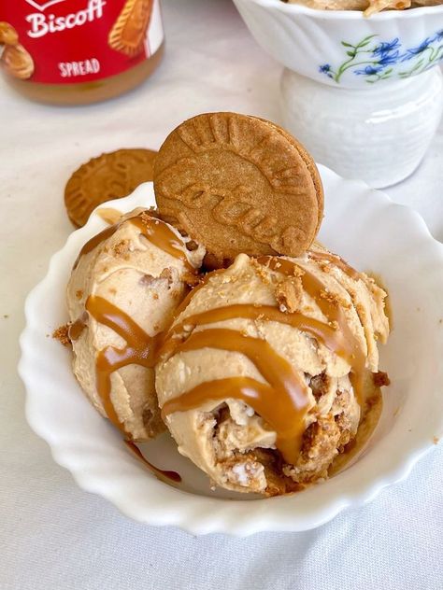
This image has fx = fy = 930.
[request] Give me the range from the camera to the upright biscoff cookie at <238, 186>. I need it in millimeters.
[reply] 253 mm
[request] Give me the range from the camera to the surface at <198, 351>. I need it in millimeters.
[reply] 233 mm
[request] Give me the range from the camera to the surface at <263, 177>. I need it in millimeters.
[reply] 249 mm
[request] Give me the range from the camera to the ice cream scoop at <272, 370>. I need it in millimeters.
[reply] 227 mm
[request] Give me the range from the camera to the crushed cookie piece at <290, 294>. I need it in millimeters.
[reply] 234 mm
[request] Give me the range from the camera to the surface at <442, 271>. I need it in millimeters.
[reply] 262 mm
